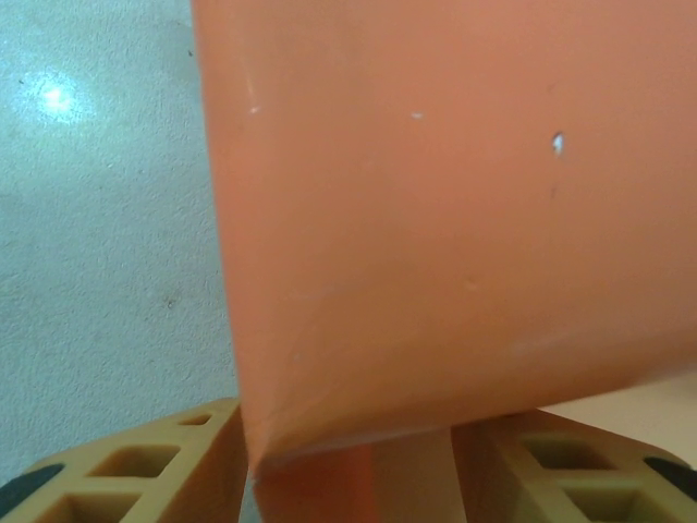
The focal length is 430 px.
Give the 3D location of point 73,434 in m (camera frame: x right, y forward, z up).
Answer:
(-0.073, 0.113, -0.047)

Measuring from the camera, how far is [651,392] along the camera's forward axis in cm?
11.0

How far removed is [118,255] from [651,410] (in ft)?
0.499

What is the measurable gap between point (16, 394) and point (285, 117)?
114 mm

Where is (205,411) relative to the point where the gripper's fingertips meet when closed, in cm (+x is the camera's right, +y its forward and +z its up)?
(-2.8, -1.0, 0.4)

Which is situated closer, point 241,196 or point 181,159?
point 241,196

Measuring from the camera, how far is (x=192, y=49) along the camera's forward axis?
0.139 metres

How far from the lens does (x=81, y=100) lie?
0.137m

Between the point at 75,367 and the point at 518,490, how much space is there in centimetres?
11.5

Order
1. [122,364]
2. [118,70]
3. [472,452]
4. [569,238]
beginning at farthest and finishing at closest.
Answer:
[118,70] > [122,364] > [472,452] > [569,238]

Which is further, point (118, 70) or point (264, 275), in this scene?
point (118, 70)

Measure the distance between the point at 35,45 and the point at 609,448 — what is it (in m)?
0.194

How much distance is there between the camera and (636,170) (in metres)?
0.055

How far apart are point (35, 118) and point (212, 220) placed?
0.232 ft

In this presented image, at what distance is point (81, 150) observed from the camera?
132 mm

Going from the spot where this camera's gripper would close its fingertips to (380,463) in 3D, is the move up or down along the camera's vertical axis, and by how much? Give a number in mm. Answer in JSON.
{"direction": "down", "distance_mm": 19}

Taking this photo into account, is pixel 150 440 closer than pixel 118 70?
Yes

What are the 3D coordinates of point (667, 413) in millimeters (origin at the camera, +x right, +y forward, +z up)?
(83, 108, -40)

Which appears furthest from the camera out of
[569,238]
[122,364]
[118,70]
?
[118,70]

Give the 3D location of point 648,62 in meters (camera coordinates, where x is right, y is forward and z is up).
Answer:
(0.041, 0.057, 0.026)

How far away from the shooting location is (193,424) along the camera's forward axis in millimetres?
80

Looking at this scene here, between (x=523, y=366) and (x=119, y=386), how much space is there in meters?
0.106

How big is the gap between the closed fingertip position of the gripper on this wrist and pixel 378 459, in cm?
2.5

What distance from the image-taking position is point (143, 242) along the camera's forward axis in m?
0.124

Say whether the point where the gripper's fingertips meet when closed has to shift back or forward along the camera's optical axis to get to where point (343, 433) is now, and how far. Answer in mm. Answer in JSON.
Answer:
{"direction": "back", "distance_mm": 35}

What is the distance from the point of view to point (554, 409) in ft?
0.361

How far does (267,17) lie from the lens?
0.063 metres
